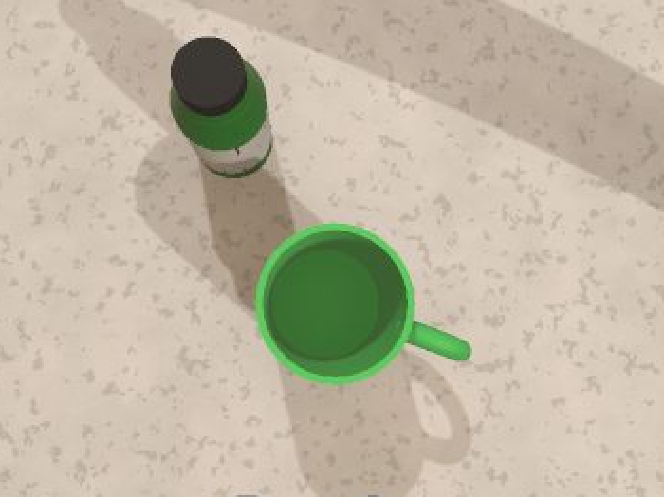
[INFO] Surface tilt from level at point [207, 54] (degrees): 0°
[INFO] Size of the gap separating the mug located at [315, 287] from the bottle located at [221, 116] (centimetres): 5 centimeters
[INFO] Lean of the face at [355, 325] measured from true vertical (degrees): 90°
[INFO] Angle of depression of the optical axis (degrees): 84°
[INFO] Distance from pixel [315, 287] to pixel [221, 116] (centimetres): 12 centimeters
